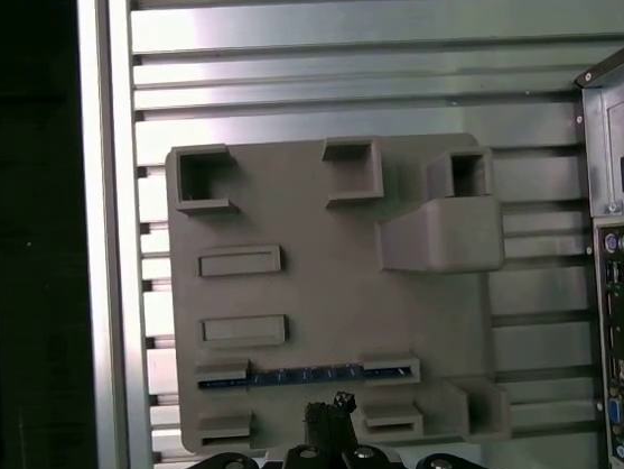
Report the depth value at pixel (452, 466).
Approx. 3.9 in
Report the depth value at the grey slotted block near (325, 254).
Approx. 12.0 in
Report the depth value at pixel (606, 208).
Approx. 12.3 in
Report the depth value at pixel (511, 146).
Approx. 12.7 in
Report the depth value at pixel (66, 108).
Approx. 44.0 in
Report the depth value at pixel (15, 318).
Approx. 42.7 in
